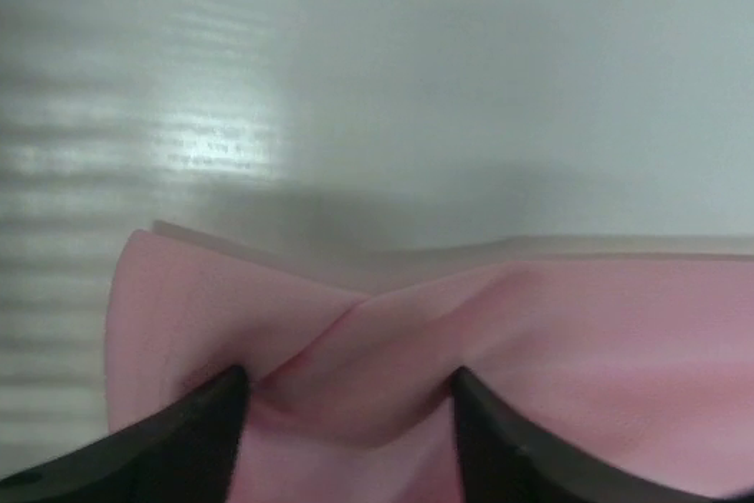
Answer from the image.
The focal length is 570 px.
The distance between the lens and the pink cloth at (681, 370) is 17.7 cm.
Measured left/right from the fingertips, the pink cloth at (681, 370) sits 10.5 cm to the right.
